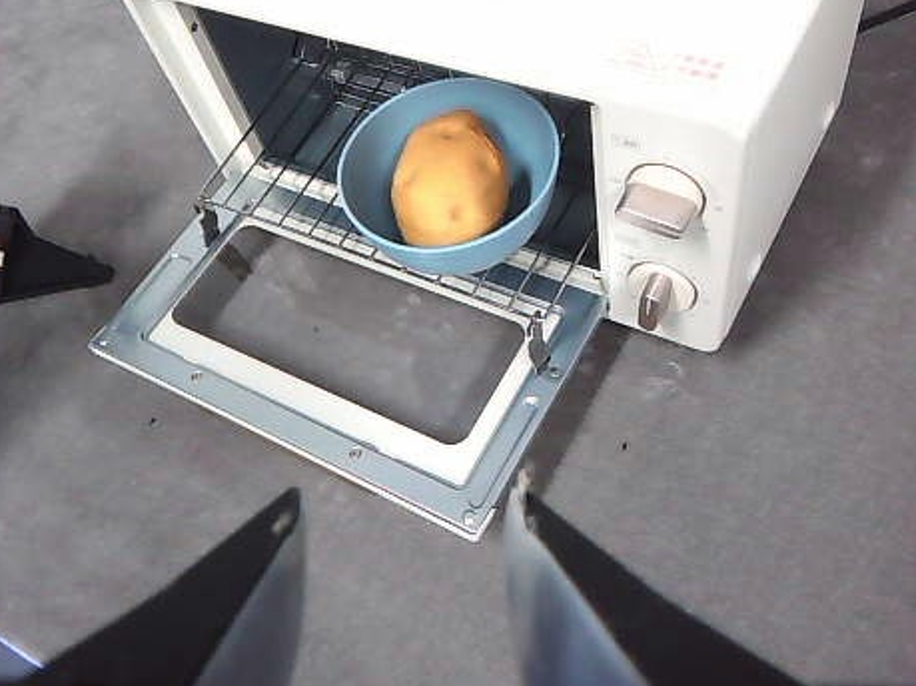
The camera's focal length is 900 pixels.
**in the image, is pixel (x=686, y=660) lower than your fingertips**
Yes.

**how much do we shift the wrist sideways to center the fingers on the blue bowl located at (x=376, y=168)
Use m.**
That's 0.017 m to the left.

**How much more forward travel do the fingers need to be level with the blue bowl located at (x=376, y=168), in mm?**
Something like 399 mm.

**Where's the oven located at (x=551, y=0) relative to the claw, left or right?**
right

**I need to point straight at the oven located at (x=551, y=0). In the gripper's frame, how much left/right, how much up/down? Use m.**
Move 0.068 m to the right and 0.067 m up.

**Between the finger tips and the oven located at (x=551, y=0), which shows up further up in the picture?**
The oven located at (x=551, y=0) is further up in the picture.

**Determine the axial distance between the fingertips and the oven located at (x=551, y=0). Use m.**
Looks like 0.333 m.

